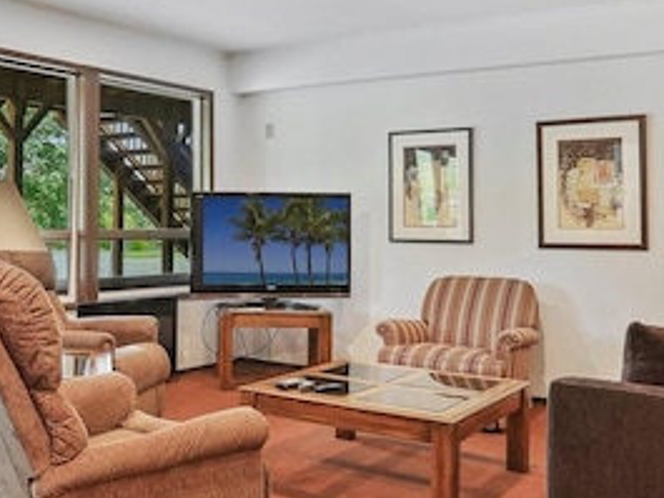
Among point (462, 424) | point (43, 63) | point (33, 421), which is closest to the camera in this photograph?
point (33, 421)

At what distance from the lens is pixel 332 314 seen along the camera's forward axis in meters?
5.91

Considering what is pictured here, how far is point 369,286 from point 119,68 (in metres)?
2.41

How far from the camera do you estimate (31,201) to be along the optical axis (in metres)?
4.98

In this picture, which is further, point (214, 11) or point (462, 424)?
point (214, 11)

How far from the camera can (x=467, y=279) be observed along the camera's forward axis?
569cm

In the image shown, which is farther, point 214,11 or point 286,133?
point 286,133

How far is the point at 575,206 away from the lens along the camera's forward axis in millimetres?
5616

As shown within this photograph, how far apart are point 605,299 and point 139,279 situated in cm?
302

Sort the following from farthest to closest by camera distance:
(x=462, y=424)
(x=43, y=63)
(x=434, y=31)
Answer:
1. (x=434, y=31)
2. (x=43, y=63)
3. (x=462, y=424)

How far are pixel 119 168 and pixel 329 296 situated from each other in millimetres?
1737

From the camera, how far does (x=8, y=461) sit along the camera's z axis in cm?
203

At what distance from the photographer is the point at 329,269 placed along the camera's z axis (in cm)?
599

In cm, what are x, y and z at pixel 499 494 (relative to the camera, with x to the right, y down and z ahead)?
(67, 102, 373)

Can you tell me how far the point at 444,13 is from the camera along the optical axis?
218 inches

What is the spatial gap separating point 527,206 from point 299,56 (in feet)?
6.51

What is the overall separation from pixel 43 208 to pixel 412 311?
2.67 metres

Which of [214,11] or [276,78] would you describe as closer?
[214,11]

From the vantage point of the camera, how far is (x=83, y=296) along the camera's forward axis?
526 cm

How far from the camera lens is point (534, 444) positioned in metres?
4.66

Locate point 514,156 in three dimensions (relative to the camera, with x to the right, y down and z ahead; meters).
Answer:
(1.15, -0.62, 5.81)

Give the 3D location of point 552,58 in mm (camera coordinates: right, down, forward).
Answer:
(1341, -1207, 5594)

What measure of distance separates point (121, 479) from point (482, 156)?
14.0 feet
